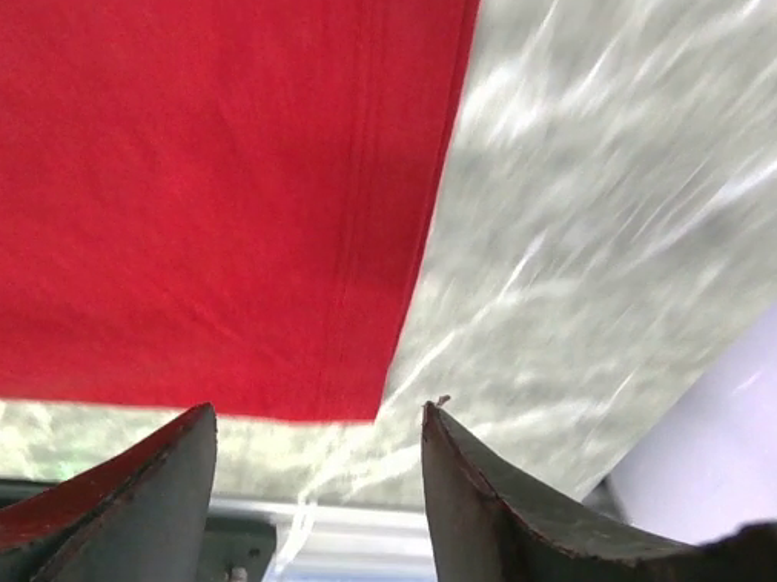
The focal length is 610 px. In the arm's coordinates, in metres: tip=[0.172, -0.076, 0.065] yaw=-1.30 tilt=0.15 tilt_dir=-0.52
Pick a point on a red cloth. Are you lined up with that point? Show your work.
Red cloth: pixel (132, 191)
Going straight down, the gripper lands at: (302, 267)
Gap right in the picture ≈ -0.046 m
Gap up in the picture ≈ 0.030 m
Picture right, in the arm's axes = (cos(yaw), sin(yaw)) = (cos(-1.30), sin(-1.30)) = (0.267, -0.964)
Picture up, in the arm's axes = (-sin(yaw), cos(yaw)) = (0.964, 0.267)
Move = gap right * picture right + gap up * picture up = -0.046 * (0.267, -0.964) + 0.030 * (0.964, 0.267) = (0.017, 0.052) m
Target = tip + move = (0.172, -0.076) + (0.017, 0.052) = (0.189, -0.024) m
Distance to move = sqrt(0.017^2 + 0.052^2) = 0.055 m
Lined up (within 0.02 m)? 0.055 >= 0.02, so no
